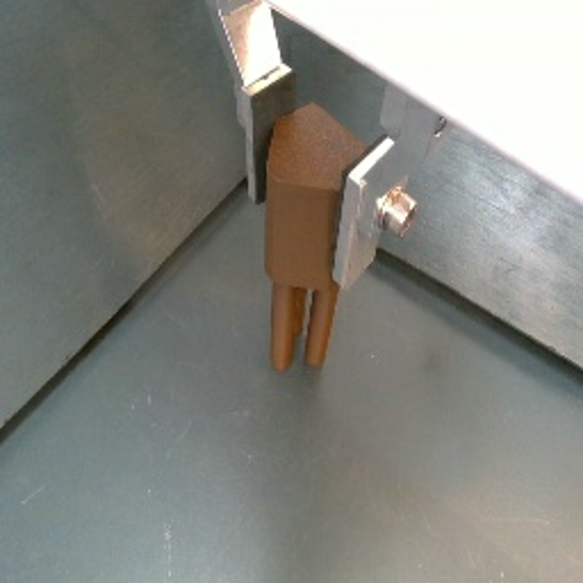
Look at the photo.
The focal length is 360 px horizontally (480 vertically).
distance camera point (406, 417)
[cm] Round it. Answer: Its depth is about 19 cm.
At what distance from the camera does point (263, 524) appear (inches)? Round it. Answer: Estimated at 6 in.
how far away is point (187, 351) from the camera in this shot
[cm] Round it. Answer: It's about 20 cm away.
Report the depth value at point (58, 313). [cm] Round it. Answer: Depth: 19 cm.
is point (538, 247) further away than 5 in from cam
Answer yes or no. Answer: yes
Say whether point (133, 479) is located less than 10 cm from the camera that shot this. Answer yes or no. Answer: no
